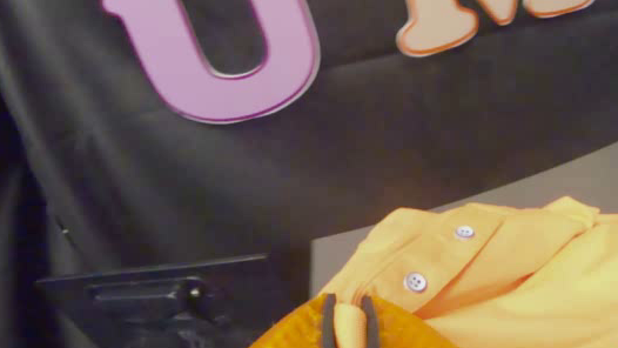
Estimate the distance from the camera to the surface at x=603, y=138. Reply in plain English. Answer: Looking through the camera, the surface at x=603, y=138 is about 20 inches away.
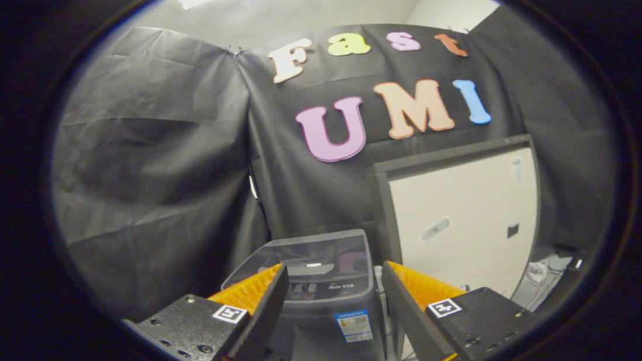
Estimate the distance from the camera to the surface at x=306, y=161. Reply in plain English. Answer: Looking through the camera, the surface at x=306, y=161 is about 25 inches away.
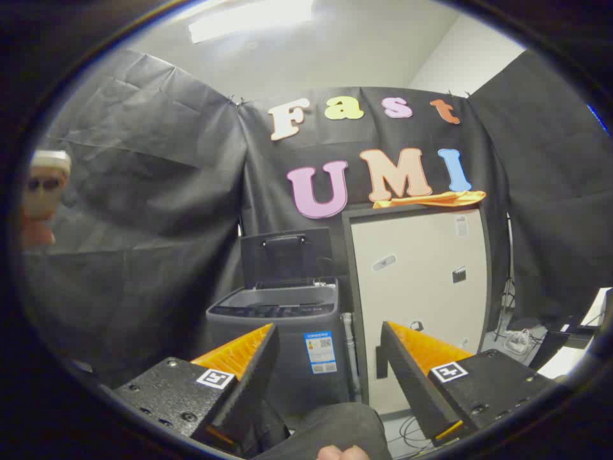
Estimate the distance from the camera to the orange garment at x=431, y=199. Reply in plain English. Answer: Looking through the camera, the orange garment at x=431, y=199 is about 15 inches away.
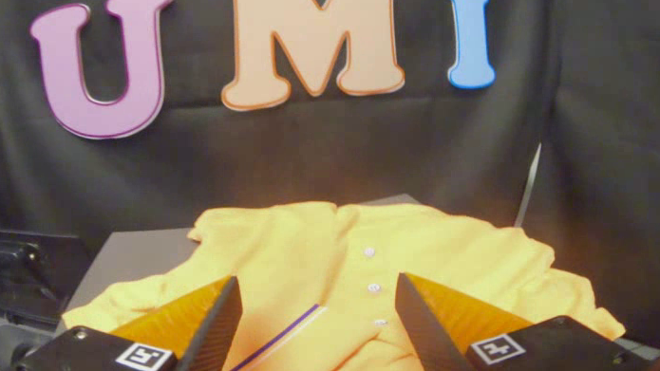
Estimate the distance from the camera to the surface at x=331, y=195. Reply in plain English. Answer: Looking through the camera, the surface at x=331, y=195 is about 23 inches away.
